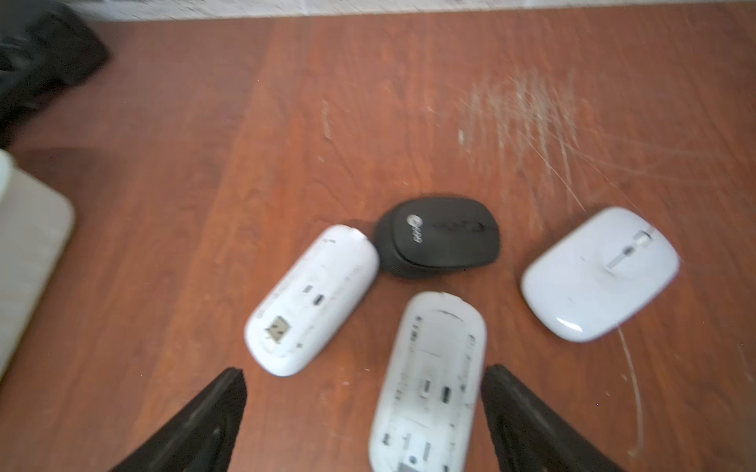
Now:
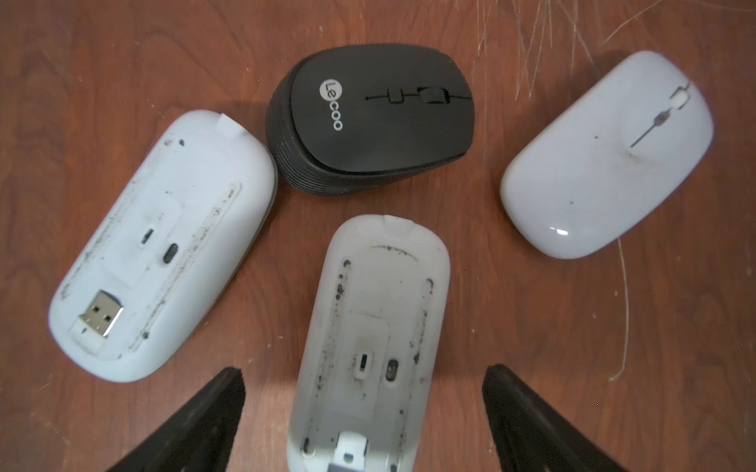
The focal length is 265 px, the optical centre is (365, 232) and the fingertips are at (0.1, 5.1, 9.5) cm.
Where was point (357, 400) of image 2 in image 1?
[422, 412]
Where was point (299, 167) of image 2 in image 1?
[393, 260]
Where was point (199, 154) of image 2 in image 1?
[341, 248]
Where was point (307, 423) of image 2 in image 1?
[388, 422]
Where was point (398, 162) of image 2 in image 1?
[452, 262]
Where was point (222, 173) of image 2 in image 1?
[351, 259]
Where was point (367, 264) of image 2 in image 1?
[431, 320]
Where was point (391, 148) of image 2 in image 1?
[447, 254]
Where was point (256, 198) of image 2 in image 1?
[368, 274]
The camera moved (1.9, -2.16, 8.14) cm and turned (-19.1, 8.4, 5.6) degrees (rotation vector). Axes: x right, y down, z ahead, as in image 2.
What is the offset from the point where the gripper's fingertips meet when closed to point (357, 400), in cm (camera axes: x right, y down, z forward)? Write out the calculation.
In image 1: (422, 412)
Lens distortion: small
Corrected for the turn = (422, 412) rotated by (19.1, -8.4, -5.6) degrees = (388, 298)
Shift in y = 298 − 400 = -102 px
Pixels from centre = 298 − 232 = 66 px
Depth = (focal length × move down − pixels from centre × move ahead) / shift = (265 × (-2.16) − 66 × 8.14) / (-102) = (-572.4 − 537.24) / (-102) = -1109.64 / (-102) = 10.9 cm
Right of the camera ≈ -0.3 cm
Down from the camera ≈ 6.5 cm
Offset = (right, down, depth) − fingertips = (-0.3, 6.5, 10.9) − (0.1, 5.1, 9.5) = (-0.4, 1.4, 1.4) cm
Between the fingers? no
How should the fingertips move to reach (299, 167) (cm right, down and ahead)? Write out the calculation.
In image 1: (393, 260)
Lens distortion: small
Corrected for the turn = (393, 260) rotated by (19.1, -8.4, -5.6) degrees = (352, 170)
Shift in x = 352 − 299 = 53 px
Pixels from centre = 352 − 365 = -13 px
Depth = (focal length × move right − pixels from centre × move ahead) / shift = (265 × 1.9 − (-13) × 8.14) / 53 = (503.5 − (-105.82)) / 53 = 609.32 / 53 = 11.5 cm
Right of the camera ≈ -2.8 cm
Down from the camera ≈ -2.6 cm
Offset = (right, down, depth) − fingertips = (-2.8, -2.6, 11.5) − (0.1, 5.1, 9.5) = (-2.9, -7.7, 2.0) cm
Between the fingers? no
